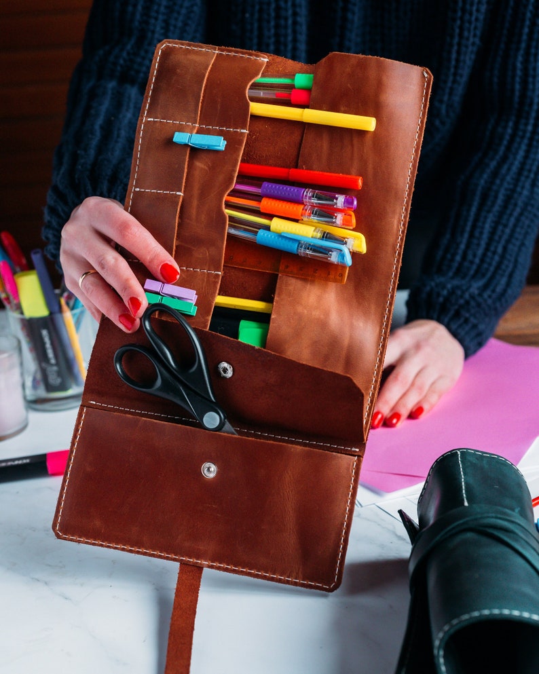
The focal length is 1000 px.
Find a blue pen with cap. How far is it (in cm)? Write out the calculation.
Location: (56, 312)
Edges: (34, 248), (80, 385)
Size in pixels = sqrt((80 - 34)**2 + (385 - 248)**2) = 145 px
Real size ~ 12.4 cm
Depth = focal length * real size / size in pixels = 1000 * 12.4 / 145 = 85.5 cm
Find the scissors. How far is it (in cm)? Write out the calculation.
Location: (176, 374)
Edges: (141, 320), (232, 434)
Size in pixels = sqrt((232 - 141)**2 + (434 - 320)**2) = 146 px
Real size ~ 9.4 cm
Depth = focal length * real size / size in pixels = 1000 * 9.4 / 146 = 64.4 cm
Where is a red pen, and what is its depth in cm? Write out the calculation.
Location: (302, 175)
Edges: (239, 168), (362, 183)
Size in pixels = sqrt((362 - 239)**2 + (183 - 168)**2) = 124 px
Real size ~ 8.3 cm
Depth = focal length * real size / size in pixels = 1000 * 8.3 / 124 = 66.9 cm
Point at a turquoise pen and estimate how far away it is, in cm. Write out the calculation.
Location: (297, 245)
Edges: (228, 229), (350, 257)
Size in pixels = sqrt((350 - 228)**2 + (257 - 229)**2) = 125 px
Real size ~ 8.3 cm
Depth = focal length * real size / size in pixels = 1000 * 8.3 / 125 = 66.4 cm
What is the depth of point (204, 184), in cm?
67.2
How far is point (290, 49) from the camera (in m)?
0.961
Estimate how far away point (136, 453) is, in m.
0.646
